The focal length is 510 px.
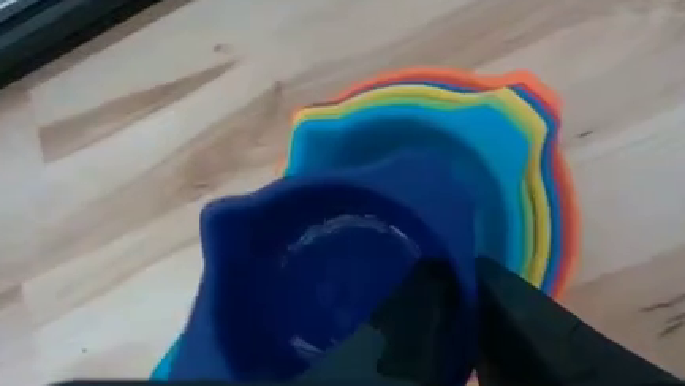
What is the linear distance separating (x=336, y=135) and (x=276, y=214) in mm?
32

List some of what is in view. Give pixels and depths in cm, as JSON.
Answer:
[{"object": "dark blue cup", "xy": [331, 276], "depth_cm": 11.1}]

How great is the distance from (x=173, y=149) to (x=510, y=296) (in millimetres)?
190

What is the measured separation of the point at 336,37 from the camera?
0.219m

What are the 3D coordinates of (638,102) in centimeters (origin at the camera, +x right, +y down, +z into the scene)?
(10.6, -3.3, 17.2)

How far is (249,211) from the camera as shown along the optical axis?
0.112 meters

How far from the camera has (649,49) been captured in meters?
0.173

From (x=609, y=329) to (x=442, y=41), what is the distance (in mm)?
124

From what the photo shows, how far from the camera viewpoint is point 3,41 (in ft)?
0.870

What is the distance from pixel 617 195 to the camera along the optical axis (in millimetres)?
170

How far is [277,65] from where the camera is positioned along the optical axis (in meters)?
0.227

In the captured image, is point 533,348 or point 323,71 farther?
point 323,71

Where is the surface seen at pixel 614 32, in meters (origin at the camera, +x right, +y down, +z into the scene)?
(0.100, -0.059, 0.179)

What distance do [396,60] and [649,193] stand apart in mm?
108

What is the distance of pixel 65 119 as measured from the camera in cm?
26.3

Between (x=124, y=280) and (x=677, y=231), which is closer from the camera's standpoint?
(x=677, y=231)

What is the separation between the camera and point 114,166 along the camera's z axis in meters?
0.248

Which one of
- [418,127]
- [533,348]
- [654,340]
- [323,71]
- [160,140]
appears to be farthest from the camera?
[160,140]
